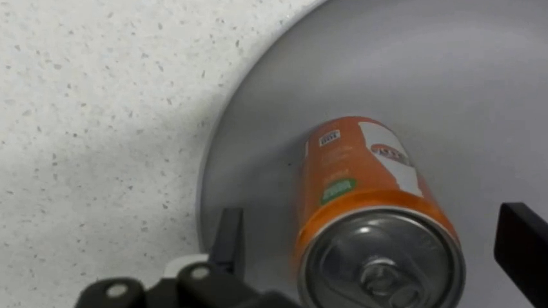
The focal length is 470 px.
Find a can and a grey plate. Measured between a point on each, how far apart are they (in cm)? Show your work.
Can: at (376, 258), depth ≈ 15.0 cm
Grey plate: at (491, 46), depth ≈ 22.5 cm
Difference in the image plane ≈ 11.2 cm
Depth difference = 22.5 - 15.0 = 7.5 cm
Straight-line distance = √(difference in the image plane² + depth difference²) = √(11.2² + 7.5²) = 13.5 cm
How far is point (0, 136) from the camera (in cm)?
24.7
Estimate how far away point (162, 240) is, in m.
0.27
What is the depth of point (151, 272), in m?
0.28
